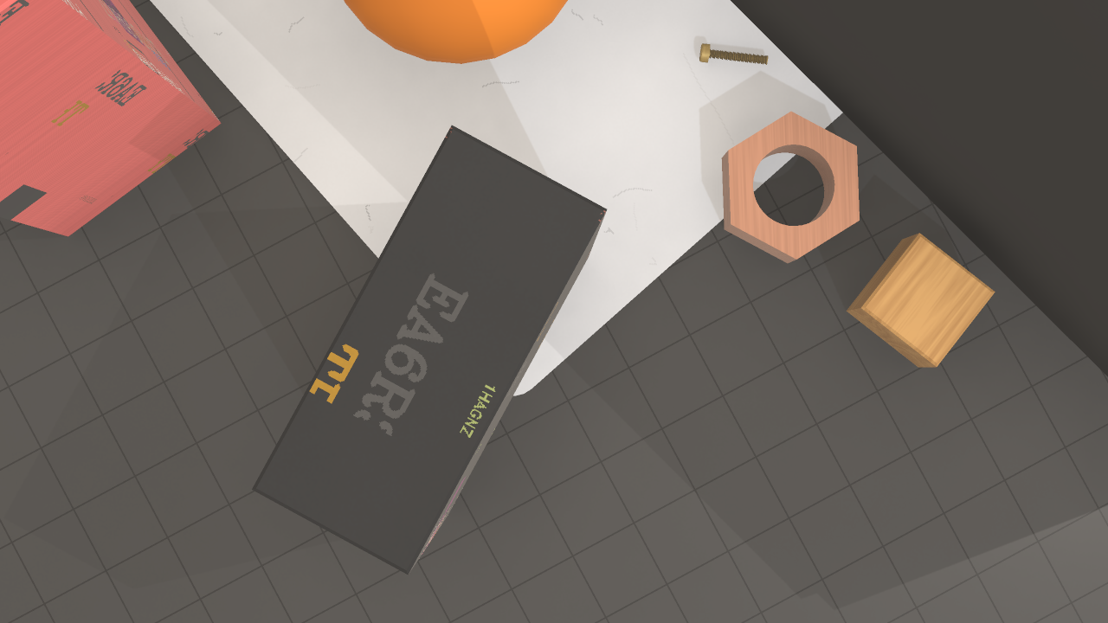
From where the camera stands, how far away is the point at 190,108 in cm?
52.8

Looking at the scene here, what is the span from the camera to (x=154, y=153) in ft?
1.796

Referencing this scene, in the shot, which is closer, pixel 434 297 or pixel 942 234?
pixel 434 297

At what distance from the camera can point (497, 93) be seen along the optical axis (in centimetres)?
57.0

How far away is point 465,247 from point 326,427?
0.161 feet

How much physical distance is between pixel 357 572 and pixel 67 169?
6.07 inches

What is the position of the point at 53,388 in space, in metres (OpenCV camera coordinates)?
(-0.154, 0.024, 0.567)

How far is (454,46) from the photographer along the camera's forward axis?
522 millimetres

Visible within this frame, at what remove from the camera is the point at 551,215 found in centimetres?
39.9

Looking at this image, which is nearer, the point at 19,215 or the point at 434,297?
the point at 434,297

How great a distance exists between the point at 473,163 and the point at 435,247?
0.020 m

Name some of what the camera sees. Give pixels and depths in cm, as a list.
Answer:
- bolt (728, 55): 56.7 cm
- box (432, 350): 39.8 cm

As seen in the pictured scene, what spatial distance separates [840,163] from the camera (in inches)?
21.63

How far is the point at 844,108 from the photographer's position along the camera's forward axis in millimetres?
565

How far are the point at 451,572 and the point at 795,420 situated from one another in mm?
116

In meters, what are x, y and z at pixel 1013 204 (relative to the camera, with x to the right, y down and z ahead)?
(0.125, -0.029, 0.500)

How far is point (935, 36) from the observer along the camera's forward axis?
0.438 meters
